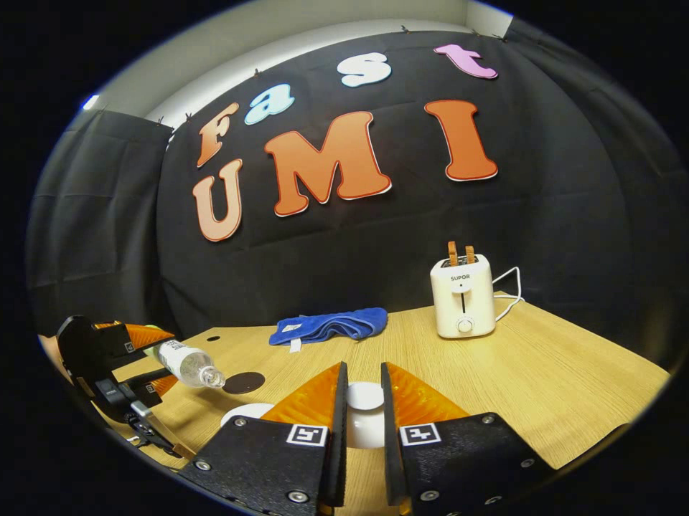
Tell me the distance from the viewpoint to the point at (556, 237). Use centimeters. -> Looks like 39.8 cm.
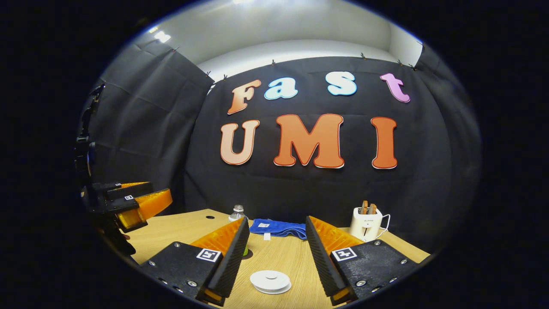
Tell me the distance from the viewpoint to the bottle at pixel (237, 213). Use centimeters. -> Looks like 34.9 cm.
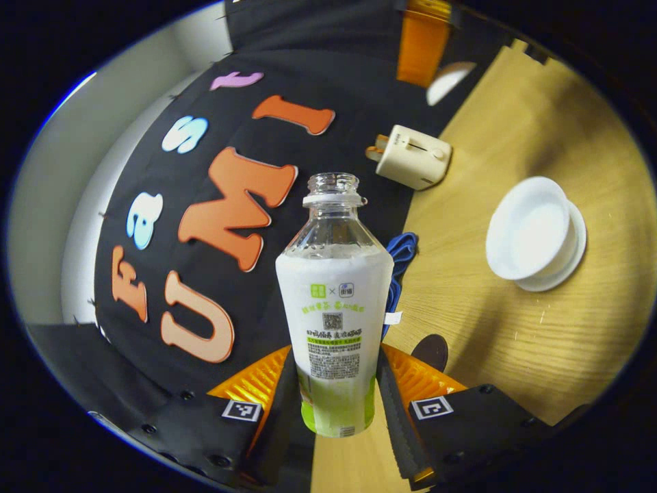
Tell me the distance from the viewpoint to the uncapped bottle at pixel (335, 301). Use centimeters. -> Looks like 8.7 cm.
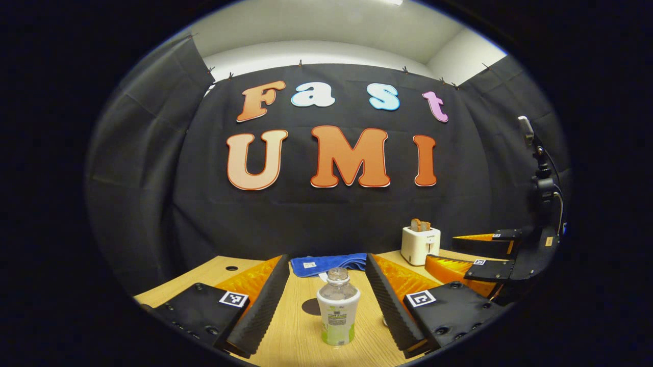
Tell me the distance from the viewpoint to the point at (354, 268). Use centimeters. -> Looks like 52.3 cm.
